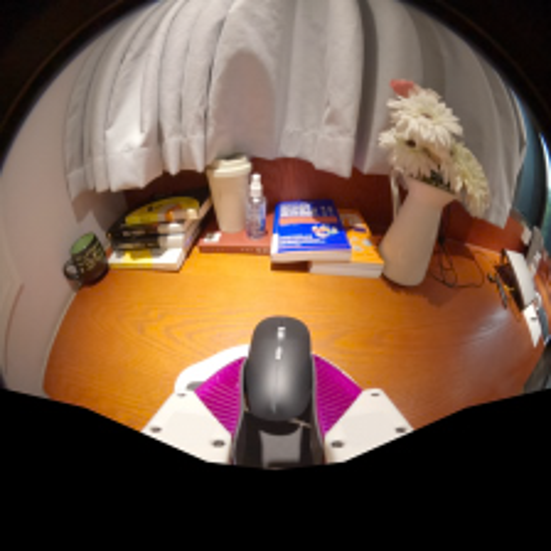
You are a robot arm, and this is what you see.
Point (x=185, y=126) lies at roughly 10.3 inches from the camera.
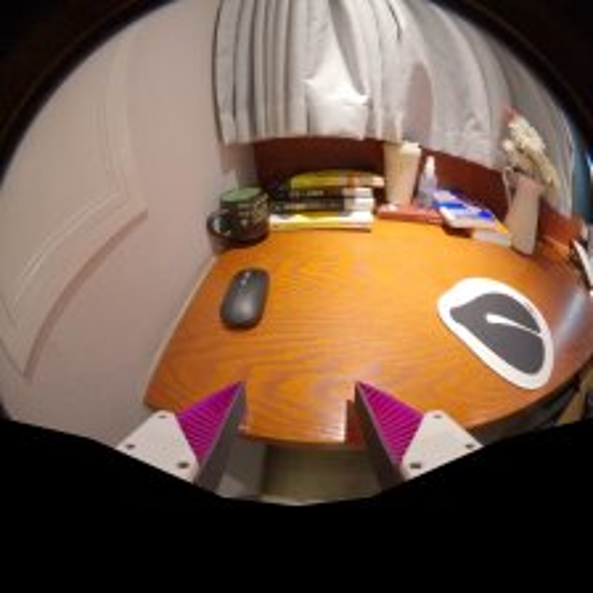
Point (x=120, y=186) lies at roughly 6.6 inches from the camera.
